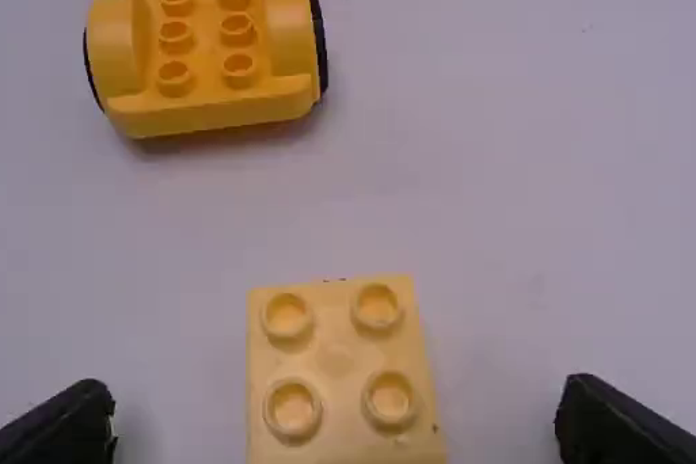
Operator: the fingertips are the origin. camera axes are x right, y down, z forward. where is the orange-yellow wheeled block assembly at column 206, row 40, in cm?
Robot: (-3.5, -8.1, 4.7)
